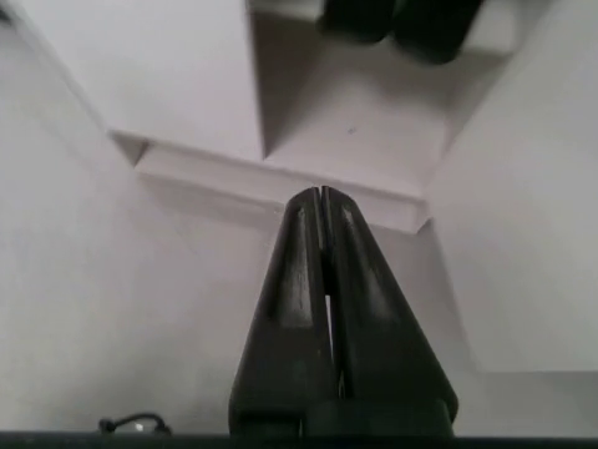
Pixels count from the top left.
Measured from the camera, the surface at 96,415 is 59.6 centimetres away.
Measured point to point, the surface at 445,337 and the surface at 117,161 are 62.9 centimetres apart.
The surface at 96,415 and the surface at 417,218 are 58.1 centimetres apart.
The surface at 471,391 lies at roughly 58.6 centimetres from the camera.
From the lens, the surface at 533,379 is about 58.9 centimetres away.
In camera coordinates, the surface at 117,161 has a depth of 73.2 centimetres.
